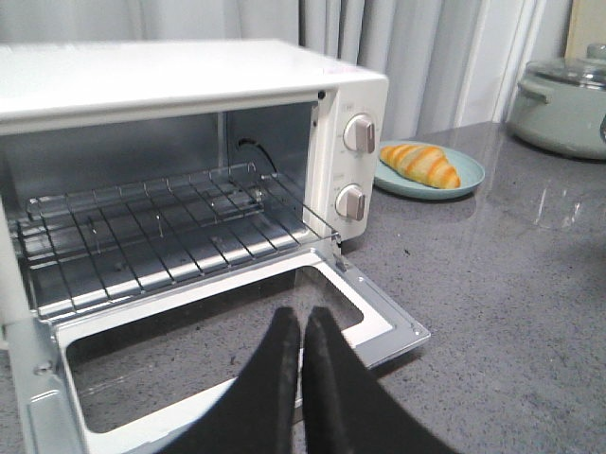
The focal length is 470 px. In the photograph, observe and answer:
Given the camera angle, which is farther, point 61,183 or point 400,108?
point 400,108

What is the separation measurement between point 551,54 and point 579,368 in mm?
905

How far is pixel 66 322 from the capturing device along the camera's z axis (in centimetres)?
36.3

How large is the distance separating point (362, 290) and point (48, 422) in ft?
0.837

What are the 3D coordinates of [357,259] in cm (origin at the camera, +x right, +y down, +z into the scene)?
(6.2, 5.9, 53.3)

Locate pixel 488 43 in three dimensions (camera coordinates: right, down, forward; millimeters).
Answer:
(381, -339, 971)

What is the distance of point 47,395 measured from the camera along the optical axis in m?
0.307

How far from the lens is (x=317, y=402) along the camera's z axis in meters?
0.078

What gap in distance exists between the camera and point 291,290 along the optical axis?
0.474 meters

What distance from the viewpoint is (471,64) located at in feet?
3.195

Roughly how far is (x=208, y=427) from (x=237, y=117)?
53.9cm

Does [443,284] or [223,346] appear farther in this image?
[443,284]

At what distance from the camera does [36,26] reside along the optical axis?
21.14 inches

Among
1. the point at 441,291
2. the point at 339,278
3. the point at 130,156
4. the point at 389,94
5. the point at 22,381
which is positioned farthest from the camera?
the point at 389,94

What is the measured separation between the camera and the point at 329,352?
88mm

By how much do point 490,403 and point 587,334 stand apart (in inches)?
5.78

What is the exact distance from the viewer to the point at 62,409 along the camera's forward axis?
30.0 centimetres

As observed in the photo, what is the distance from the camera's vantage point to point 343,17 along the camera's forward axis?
2.563 feet

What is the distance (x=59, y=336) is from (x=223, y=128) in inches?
12.53

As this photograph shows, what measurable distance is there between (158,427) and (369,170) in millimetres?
302

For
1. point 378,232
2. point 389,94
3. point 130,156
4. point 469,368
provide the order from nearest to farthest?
point 469,368 → point 130,156 → point 378,232 → point 389,94

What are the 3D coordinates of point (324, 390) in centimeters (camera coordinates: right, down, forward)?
(0.3, 3.0, 7.7)

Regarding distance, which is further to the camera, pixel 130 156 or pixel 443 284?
pixel 130 156
